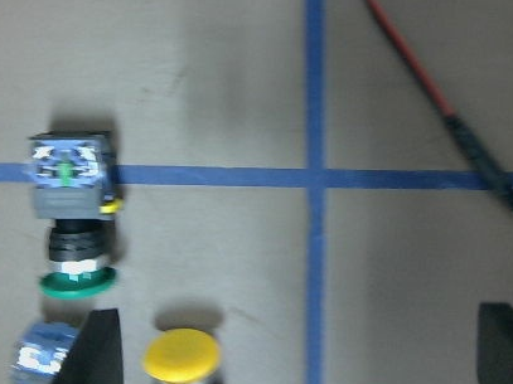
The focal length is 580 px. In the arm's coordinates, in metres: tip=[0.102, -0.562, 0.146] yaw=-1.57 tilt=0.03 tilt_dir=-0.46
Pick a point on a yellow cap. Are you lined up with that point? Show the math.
Yellow cap: at (185, 354)
Spot straight below the gripper: (271, 197)
Gap right in the image ≈ -0.045 m
Gap up in the image ≈ -0.075 m
Image right, in the arm's axes = (cos(yaw), sin(yaw)) = (cos(-1.57), sin(-1.57)) = (0.001, -1.000)
Image up, in the arm's axes = (-sin(yaw), cos(yaw)) = (1.000, 0.001)
Move = gap right · image right + gap up · image up = -0.045 · (0.001, -1.000) + (-0.075) · (1.000, 0.001) = (-0.075, 0.045) m
New position = tip + move = (0.102, -0.562) + (-0.075, 0.045) = (0.027, -0.517) m
Distance to move = √((-0.075)² + 0.045²) = 0.087 m
Lined up (within 0.02 m)? 0.087 ≥ 0.02, so no
